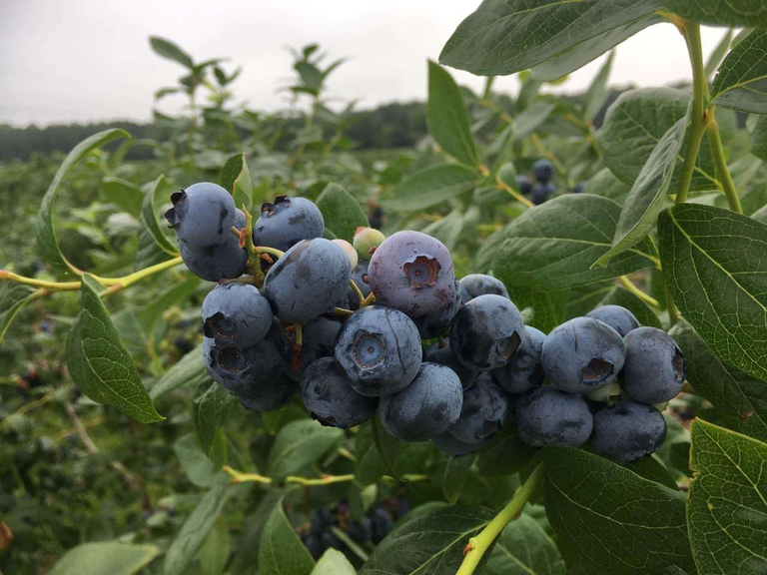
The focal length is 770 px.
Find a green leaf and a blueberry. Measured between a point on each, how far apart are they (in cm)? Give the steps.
Green leaf: pixel (564, 244), depth ≈ 18.7 cm
Blueberry: pixel (379, 350), depth ≈ 13.0 cm
Offset across the image ≈ 5.0 cm
Depth offset = 18.7 − 13.0 = 5.7 cm
Straight-line distance = √(offset across the image² + depth offset²) = √(5.0² + 5.7²) = 7.6 cm
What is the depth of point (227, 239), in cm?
13.8
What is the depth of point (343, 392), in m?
0.14
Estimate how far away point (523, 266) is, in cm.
18.8
